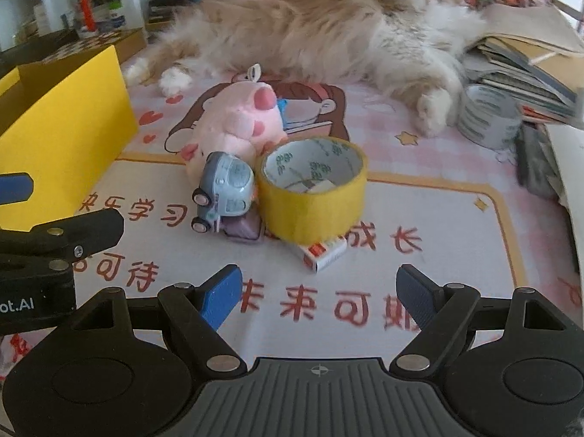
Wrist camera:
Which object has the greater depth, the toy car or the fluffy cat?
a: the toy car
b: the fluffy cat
b
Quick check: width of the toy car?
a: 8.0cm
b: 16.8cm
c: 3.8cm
c
